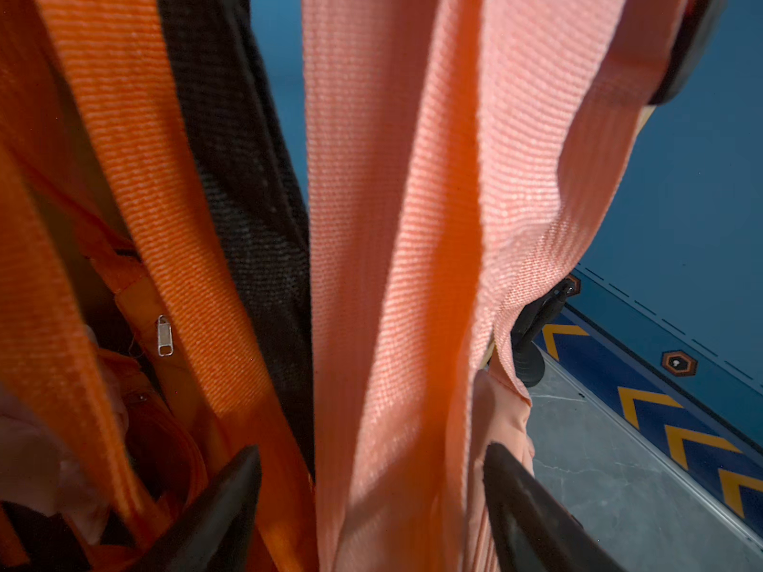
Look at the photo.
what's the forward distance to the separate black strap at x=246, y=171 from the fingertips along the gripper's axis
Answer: 0.007 metres
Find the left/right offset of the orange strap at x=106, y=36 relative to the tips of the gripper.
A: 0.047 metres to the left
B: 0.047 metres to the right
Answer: A: 0.047 metres to the left
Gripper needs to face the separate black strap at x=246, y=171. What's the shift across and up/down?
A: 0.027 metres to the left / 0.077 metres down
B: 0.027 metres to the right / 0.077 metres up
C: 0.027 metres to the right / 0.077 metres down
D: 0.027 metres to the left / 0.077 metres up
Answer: D: 0.027 metres to the left / 0.077 metres up
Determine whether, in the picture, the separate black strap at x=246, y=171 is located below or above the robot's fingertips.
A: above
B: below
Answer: A: above
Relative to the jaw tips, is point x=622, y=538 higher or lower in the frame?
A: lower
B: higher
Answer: A: lower
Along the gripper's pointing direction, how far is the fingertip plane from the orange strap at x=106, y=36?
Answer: 0.006 metres
